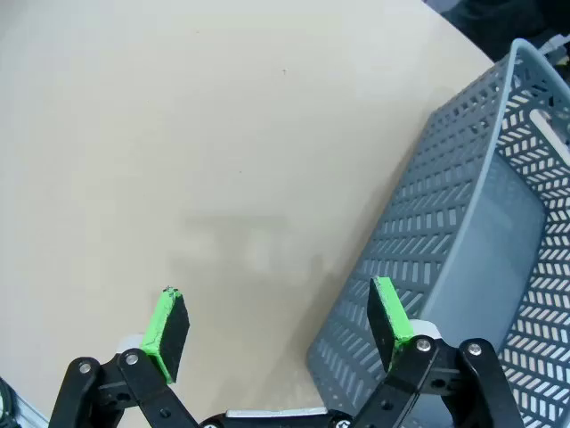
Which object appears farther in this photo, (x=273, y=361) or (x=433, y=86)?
(x=433, y=86)

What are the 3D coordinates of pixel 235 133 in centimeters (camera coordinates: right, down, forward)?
(-3.9, -7.1, 25.0)

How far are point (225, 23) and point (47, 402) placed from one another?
0.386 meters

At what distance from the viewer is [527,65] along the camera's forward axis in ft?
0.588

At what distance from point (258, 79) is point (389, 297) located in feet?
0.698

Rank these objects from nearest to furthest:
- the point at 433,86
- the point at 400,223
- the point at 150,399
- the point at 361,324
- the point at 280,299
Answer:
the point at 150,399
the point at 361,324
the point at 400,223
the point at 280,299
the point at 433,86

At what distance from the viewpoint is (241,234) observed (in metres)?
0.245

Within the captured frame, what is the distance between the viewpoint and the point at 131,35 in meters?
0.240

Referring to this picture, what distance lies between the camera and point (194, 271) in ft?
0.778

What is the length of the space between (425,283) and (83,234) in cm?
24.3

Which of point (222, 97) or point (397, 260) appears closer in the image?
point (397, 260)

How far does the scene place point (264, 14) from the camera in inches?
10.31

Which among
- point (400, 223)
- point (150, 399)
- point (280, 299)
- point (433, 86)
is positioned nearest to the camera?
point (150, 399)

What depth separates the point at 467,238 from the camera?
0.278 meters

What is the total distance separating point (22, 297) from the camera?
209 mm

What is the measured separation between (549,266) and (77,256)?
46.1cm

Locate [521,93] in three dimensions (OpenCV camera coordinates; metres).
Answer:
(0.202, -0.109, 0.207)

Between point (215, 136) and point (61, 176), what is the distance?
13.6 cm

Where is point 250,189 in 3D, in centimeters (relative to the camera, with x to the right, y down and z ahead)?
(-2.6, -2.5, 24.9)

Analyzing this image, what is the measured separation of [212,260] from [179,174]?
71 mm

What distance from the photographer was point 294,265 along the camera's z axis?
0.820 feet

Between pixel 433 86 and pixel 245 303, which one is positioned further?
pixel 433 86

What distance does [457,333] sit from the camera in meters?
0.268
